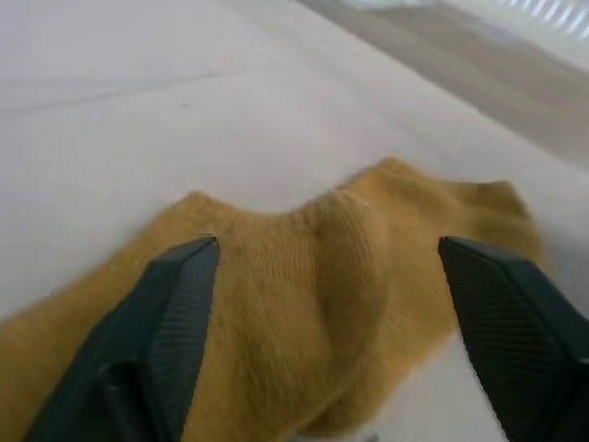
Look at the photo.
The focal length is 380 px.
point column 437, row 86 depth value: 36.7 cm.
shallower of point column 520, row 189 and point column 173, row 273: Point column 173, row 273.
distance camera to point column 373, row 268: 12.6 cm.
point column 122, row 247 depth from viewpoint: 14.5 cm.
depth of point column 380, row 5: 48.7 cm.
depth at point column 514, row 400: 6.8 cm.
